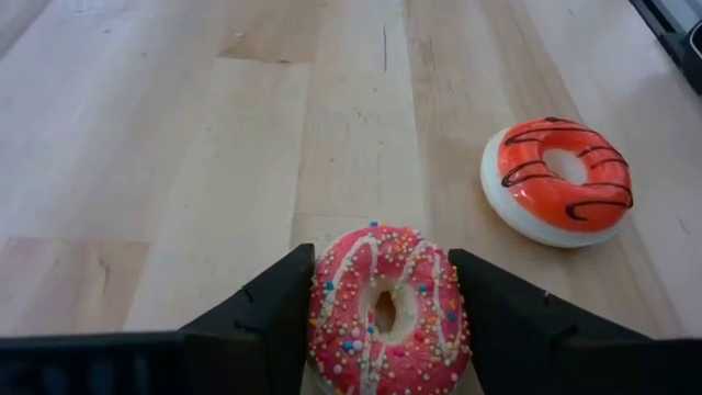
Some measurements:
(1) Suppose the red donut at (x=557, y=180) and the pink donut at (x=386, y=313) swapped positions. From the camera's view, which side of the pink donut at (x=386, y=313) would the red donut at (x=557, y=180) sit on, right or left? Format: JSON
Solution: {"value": "left"}
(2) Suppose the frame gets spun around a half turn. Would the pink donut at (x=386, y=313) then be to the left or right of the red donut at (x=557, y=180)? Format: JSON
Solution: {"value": "right"}
